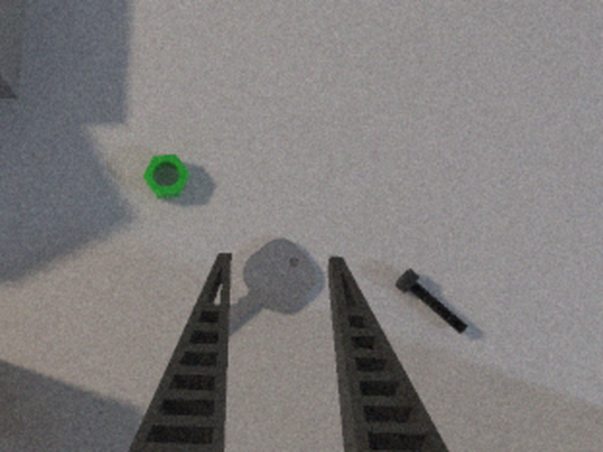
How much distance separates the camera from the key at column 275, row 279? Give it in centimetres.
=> Roughly 27 centimetres from the viewpoint.
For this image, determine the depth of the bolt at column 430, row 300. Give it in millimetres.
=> Depth: 272 millimetres.
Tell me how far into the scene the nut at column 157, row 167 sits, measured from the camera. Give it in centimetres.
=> Around 27 centimetres.
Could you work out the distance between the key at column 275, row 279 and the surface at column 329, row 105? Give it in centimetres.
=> They're about 8 centimetres apart.
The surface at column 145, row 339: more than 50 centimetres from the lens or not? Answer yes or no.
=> no
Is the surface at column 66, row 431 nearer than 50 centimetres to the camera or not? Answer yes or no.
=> yes
